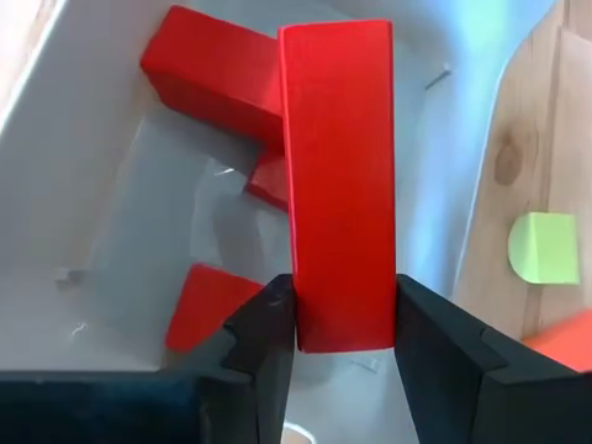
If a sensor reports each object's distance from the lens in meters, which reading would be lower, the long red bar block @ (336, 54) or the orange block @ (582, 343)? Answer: the long red bar block
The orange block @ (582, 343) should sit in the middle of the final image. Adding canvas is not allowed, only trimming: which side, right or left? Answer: left
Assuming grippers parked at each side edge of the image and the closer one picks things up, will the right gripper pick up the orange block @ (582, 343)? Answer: yes
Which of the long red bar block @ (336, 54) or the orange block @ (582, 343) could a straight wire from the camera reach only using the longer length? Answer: the orange block
